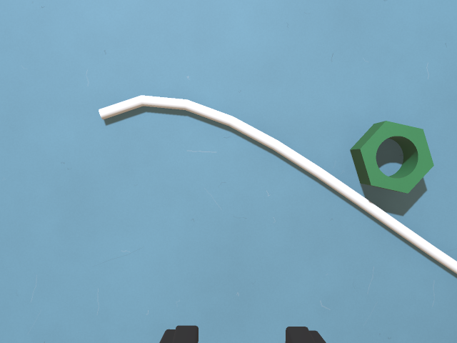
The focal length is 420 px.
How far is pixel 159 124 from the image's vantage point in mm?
221

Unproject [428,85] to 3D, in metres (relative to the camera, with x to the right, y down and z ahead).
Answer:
(0.105, -0.045, 0.222)

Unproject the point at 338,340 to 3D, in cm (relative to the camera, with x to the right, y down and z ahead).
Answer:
(5.9, 9.0, 22.5)

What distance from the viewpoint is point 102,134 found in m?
0.221

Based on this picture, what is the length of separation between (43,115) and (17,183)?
0.038 m

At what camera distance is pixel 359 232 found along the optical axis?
22.3 cm

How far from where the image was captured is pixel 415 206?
8.78 inches

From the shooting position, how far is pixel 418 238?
0.218m

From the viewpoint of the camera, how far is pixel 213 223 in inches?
8.75

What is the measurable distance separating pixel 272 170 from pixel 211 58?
0.067m

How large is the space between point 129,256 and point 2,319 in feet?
0.247

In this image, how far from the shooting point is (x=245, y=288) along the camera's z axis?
0.223 m

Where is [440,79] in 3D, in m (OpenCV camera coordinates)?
(0.111, -0.048, 0.222)

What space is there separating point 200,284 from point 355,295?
83 millimetres

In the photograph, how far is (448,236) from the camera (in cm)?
22.4

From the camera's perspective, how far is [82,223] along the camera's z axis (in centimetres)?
22.2

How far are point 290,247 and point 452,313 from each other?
93 mm
